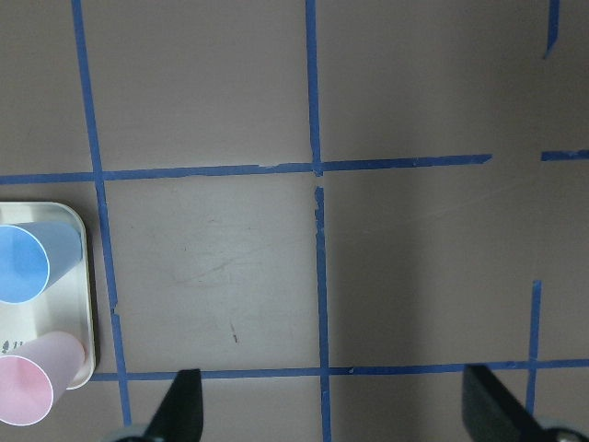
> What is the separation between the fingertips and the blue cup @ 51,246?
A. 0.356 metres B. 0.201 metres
A
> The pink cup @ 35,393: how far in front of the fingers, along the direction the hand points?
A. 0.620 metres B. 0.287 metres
B
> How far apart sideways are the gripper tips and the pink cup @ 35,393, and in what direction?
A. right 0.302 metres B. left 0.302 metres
B
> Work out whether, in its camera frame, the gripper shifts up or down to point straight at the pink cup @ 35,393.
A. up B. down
B
